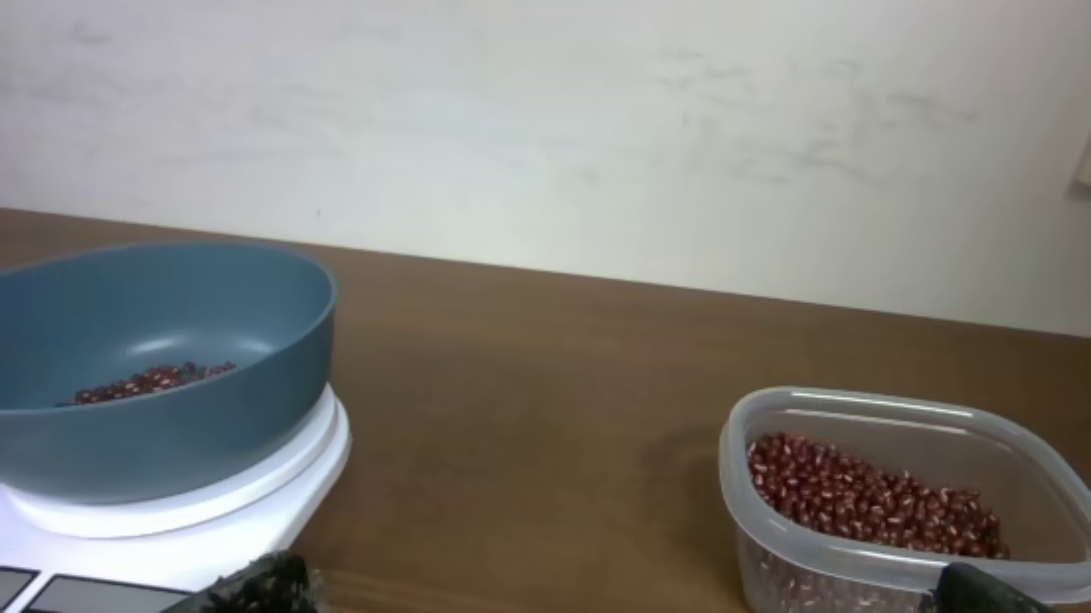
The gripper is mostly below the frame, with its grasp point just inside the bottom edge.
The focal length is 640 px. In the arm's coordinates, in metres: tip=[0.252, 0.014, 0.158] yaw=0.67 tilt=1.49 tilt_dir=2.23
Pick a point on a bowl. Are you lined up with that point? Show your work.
Bowl: at (111, 313)
Spot straight below the gripper: below the image
Gap right in the image ≈ -0.276 m
Gap up in the image ≈ 0.247 m
Image right, in the arm's axes = (cos(yaw), sin(yaw)) = (cos(0.67), sin(0.67)) = (0.784, 0.621)
Image up, in the arm's axes = (-sin(yaw), cos(yaw)) = (-0.621, 0.784)
Move = gap right · image right + gap up · image up = -0.276 · (0.784, 0.621) + 0.247 · (-0.621, 0.784) = (-0.370, 0.022) m
New position = tip + move = (0.252, 0.014) + (-0.370, 0.022) = (-0.118, 0.036) m
Distance to move = √((-0.370)² + 0.022²) = 0.371 m
Lined up (within 0.02 m)? 0.371 ≥ 0.02, so no
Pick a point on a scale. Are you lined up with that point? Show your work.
Scale: at (107, 562)
Spot straight below the gripper: below the image
Gap right in the image ≈ -0.209 m
Gap up in the image ≈ 0.125 m
Image right, in the arm's axes = (cos(yaw), sin(yaw)) = (cos(0.67), sin(0.67)) = (0.784, 0.621)
Image up, in the arm's axes = (-sin(yaw), cos(yaw)) = (-0.621, 0.784)
Move = gap right · image right + gap up · image up = -0.209 · (0.784, 0.621) + 0.125 · (-0.621, 0.784) = (-0.241, -0.032) m
New position = tip + move = (0.252, 0.014) + (-0.241, -0.032) = (0.011, -0.018) m
Distance to move = √((-0.241)² + (-0.032)²) = 0.243 m
Lined up (within 0.02 m)? 0.243 ≥ 0.02, so no
